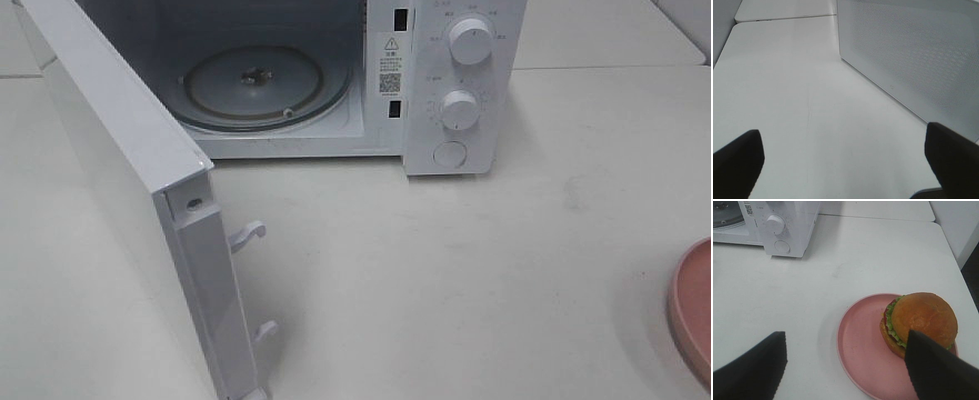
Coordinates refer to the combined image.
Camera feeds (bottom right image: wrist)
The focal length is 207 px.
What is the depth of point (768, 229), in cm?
44.9
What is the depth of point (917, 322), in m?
0.304
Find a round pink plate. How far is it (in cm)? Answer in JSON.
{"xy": [862, 346], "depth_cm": 37.9}
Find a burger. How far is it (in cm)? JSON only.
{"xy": [919, 320], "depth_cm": 30.4}
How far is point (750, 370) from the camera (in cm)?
7.8
